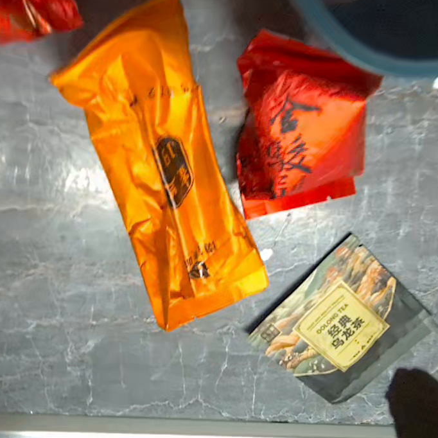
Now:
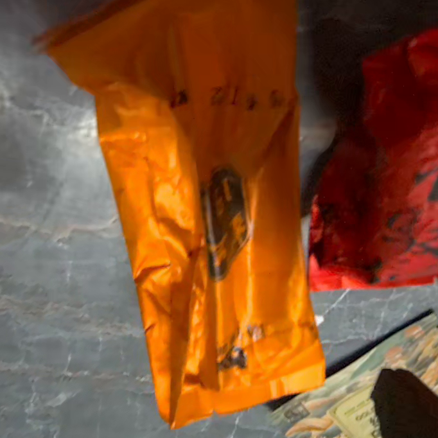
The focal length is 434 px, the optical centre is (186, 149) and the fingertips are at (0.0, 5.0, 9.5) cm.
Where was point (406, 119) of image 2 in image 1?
[257, 89]
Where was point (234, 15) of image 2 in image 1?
[152, 45]
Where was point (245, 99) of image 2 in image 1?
[167, 91]
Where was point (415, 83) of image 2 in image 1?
[257, 68]
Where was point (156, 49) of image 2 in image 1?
[113, 74]
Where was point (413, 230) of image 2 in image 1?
[280, 154]
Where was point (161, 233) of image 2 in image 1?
[140, 195]
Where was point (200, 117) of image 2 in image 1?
[146, 109]
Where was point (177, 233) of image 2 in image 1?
[151, 193]
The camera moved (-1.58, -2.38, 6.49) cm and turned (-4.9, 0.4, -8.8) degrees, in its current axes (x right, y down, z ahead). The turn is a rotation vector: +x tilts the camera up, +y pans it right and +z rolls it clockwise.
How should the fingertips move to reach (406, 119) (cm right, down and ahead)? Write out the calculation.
Same point in image 1: (257, 89)
Lens distortion: small
Corrected for the turn = (257, 89) rotated by (4.9, -0.4, 8.8) degrees = (266, 62)
Parallax in x = 266 − 406 = -140 px
Pixels from centre = 266 − 186 = 80 px
Depth = (focal length × move right − pixels from centre × move ahead) ÷ parallax = (434 × (-1.58) − 80 × 6.49) ÷ (-140) = (-685.72 − 519.2) ÷ (-140) = -1204.92 ÷ (-140) = 8.6 cm
Right of the camera = (x − centre x) × depth ÷ focal length = (406 − 186) × 8.6 ÷ 434 = 4.4 cm
Down from the camera = (y − centre y) × depth ÷ focal length = (119 − 149) × 8.6 ÷ 434 = -0.6 cm
From the fingertips = (right, down, depth) − fingertips = (4.4, -0.6, 8.6) − (0.0, 5.0, 9.5) = (4.4, -5.6, -0.9) cm
Would closing now pinch that exact spot? no
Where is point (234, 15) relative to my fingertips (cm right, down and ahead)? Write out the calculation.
Same point in image 1: (152, 45)
Lens distortion: small
Corrected for the turn = (152, 45) rotated by (4.9, -0.4, 8.8) degrees = (168, 1)
Parallax in x = 168 − 234 = -66 px
Pixels from centre = 168 − 186 = -18 px
Depth = (focal length × move right − pixels from centre × move ahead) ÷ parallax = (434 × (-1.58) − (-18) × 6.49) ÷ (-66) = (-685.72 − (-116.82)) ÷ (-66) = -568.9 ÷ (-66) = 8.6 cm
Right of the camera ≈ 1.0 cm
Down from the camera ≈ -2.5 cm
From the fingertips = (right, down, depth) − fingertips = (1.0, -2.5, 8.6) − (0.0, 5.0, 9.5) = (1.0, -7.5, -0.9) cm
Would closing now pinch that exact spot? no
